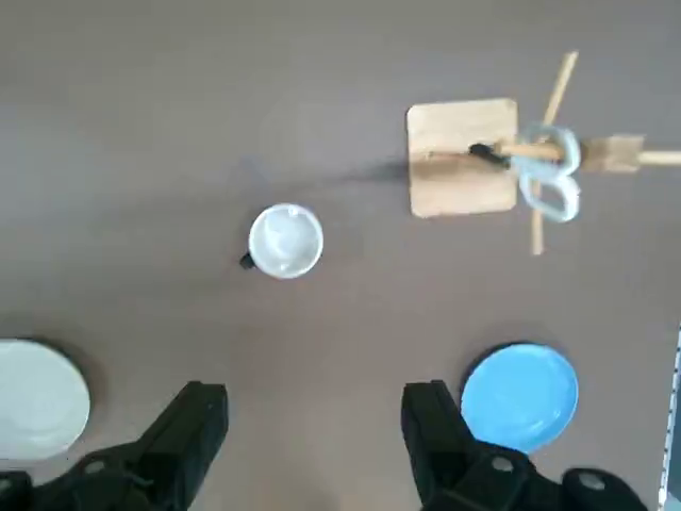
Q1. Find a white mug. Give the pixel, then the depth in inches.
A1. (x=286, y=241), 24.4 in

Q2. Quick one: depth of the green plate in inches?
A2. not visible

